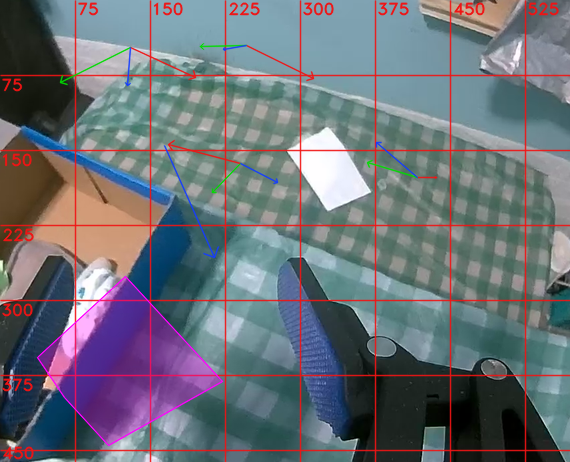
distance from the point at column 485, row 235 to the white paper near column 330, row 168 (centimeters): 40.1
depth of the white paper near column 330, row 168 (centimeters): 91.1
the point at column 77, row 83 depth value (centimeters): 121.8
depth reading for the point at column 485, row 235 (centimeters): 87.5
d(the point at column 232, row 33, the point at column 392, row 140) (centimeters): 45.3
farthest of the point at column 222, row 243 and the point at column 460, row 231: point at column 460, row 231
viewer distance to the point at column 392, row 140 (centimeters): 92.9
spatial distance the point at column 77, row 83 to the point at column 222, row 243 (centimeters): 110.4
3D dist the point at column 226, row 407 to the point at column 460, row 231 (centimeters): 68.0
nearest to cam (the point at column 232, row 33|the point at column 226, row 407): point at column 226, row 407
